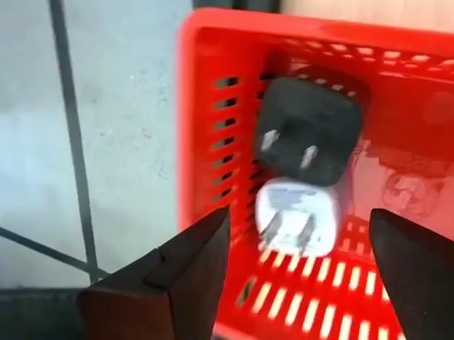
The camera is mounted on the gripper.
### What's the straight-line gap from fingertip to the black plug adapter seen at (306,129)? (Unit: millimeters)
31 mm

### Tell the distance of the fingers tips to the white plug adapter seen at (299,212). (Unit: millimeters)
3 mm

